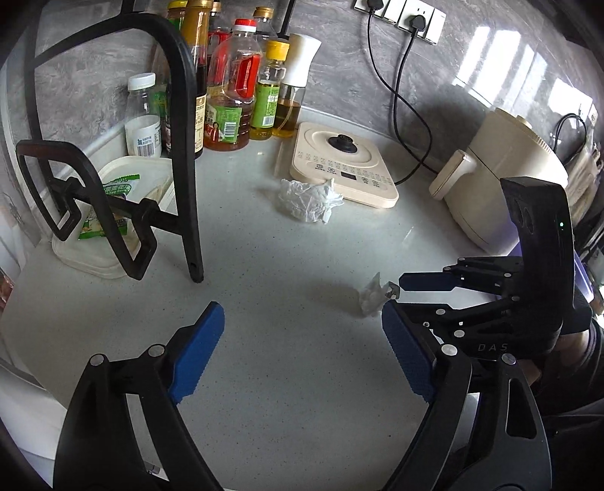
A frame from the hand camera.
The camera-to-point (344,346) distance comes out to 19.0 cm.
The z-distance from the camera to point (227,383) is 14.6 cm.
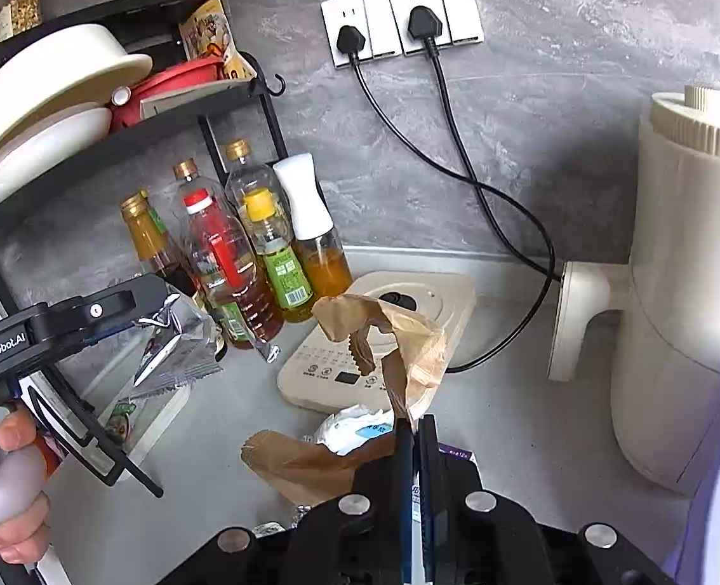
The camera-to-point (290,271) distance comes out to 50.0 cm.
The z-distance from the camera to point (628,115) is 27.4 cm.
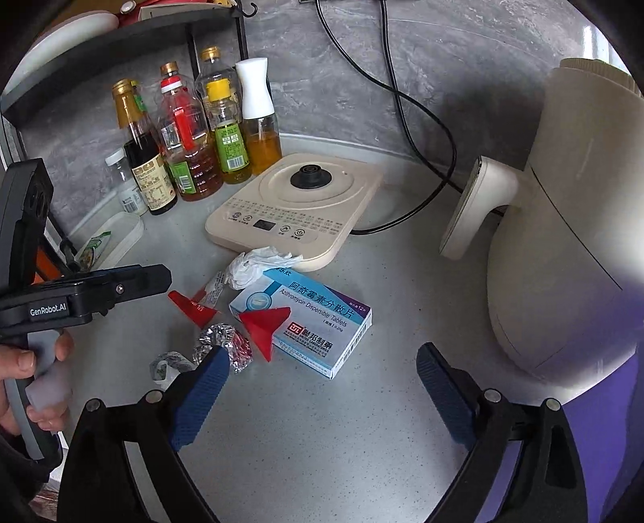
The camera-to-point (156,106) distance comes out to 31.3 cm.
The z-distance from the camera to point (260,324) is 18.3 cm.
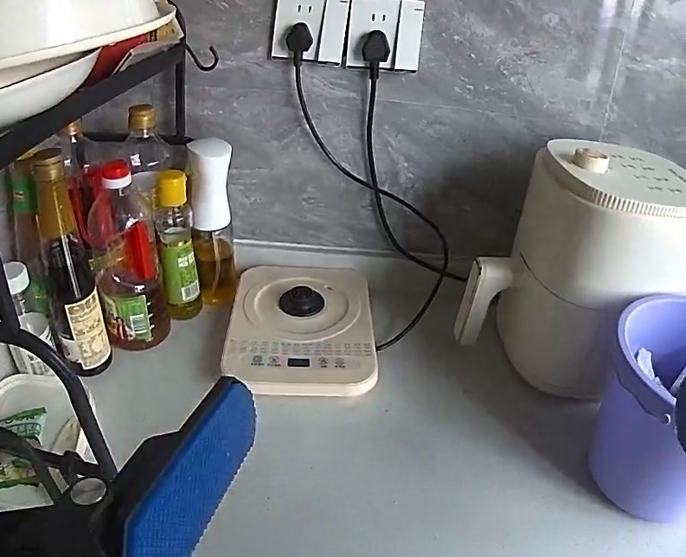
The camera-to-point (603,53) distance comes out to 56.5 cm.
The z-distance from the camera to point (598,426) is 46.2 cm.
